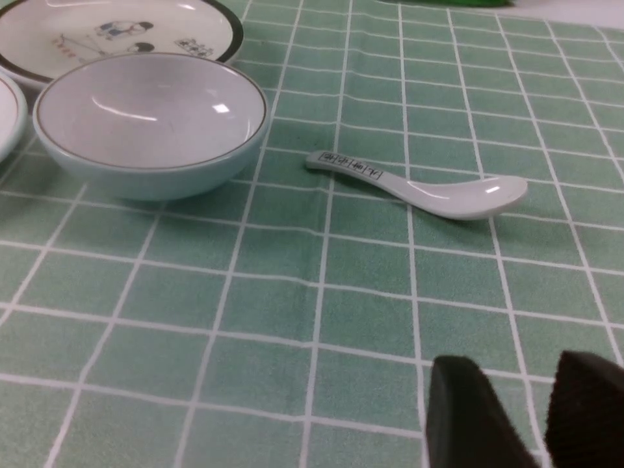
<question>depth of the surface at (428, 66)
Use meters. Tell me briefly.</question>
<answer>The camera is separated from the surface at (428, 66) by 0.487 meters.</answer>
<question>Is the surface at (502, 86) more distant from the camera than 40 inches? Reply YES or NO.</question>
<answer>NO</answer>
